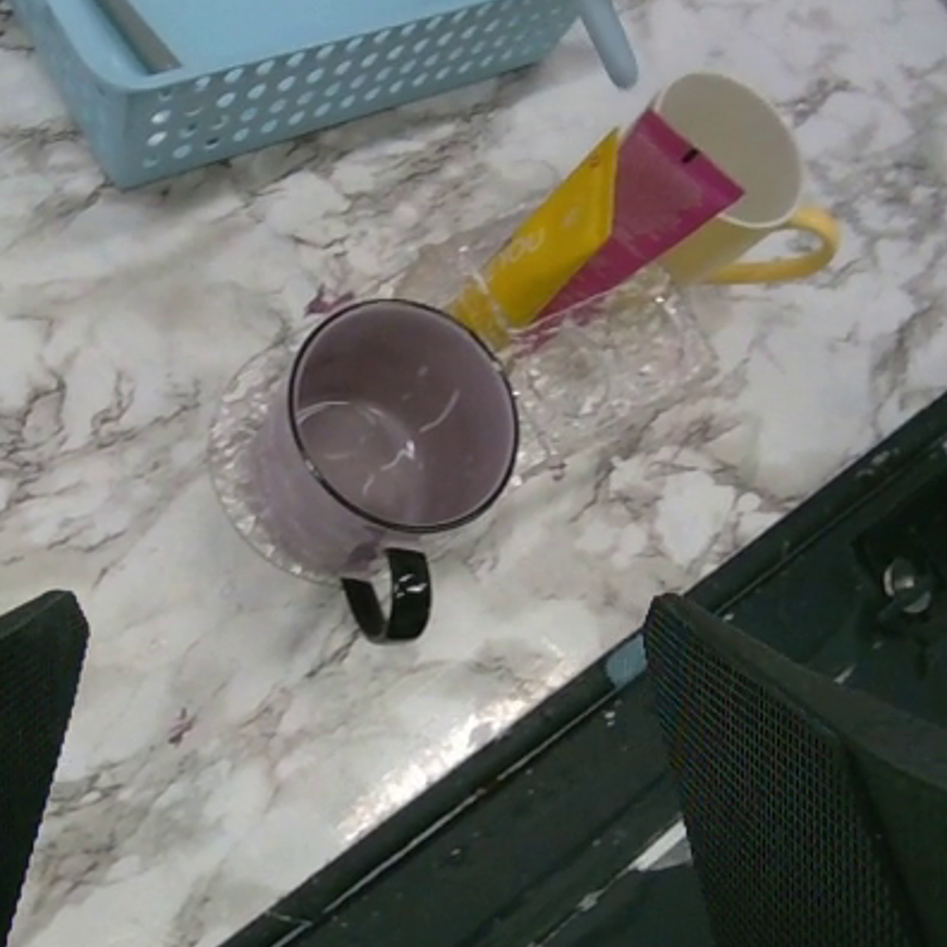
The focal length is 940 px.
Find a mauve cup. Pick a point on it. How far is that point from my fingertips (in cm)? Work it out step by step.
Where the fingertips would meet: pixel (362, 616), depth ≈ 14.9 cm
Mauve cup: pixel (388, 448), depth ≈ 41.6 cm
Forward = object depth - fingertip depth = 41.6 - 14.9 = 26.7 cm
Right of the fingertips ≈ -0.1 cm
Down from the fingertips ≈ -4.0 cm
Total distance = sqrt(forward^2 + right^2 + down^2) = sqrt(26.7^2 + (-0.1)^2 + (-4.0)^2) = 27.0 cm
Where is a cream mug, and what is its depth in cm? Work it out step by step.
Pixel: (723, 115)
Edges: (744, 88), (750, 281)
Span in the image = sqrt((750 - 744)^2 + (281 - 88)^2) = 193 px
True span ≈ 9.2 cm
Distance = focal length * true span / span in the image = 940 * 9.2 / 193 = 44.8 cm
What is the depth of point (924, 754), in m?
0.082
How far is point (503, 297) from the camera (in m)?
0.364
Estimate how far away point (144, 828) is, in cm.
35.0
